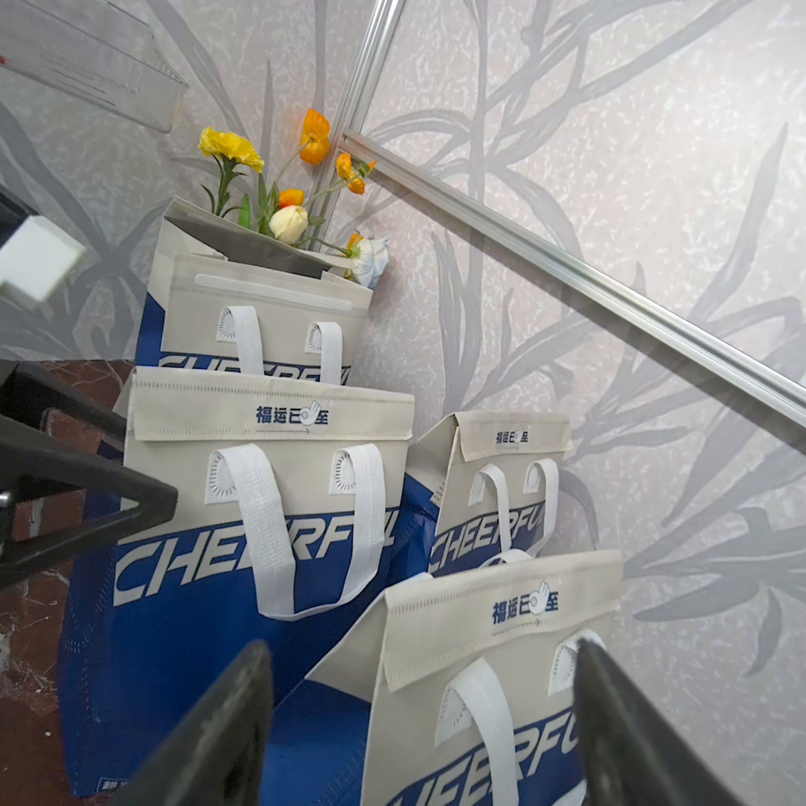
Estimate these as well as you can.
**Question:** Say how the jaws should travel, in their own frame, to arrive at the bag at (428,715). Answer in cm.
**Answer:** Go 0.3 cm right, 12.3 cm down and 6.3 cm forward.

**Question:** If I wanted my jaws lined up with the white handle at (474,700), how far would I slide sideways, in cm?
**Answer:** Just about 2.4 cm right.

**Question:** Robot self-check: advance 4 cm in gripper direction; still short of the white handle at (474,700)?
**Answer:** yes

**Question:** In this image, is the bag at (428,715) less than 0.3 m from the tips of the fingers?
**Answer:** yes

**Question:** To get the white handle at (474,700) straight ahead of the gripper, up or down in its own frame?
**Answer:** It's down in the gripper's frame.

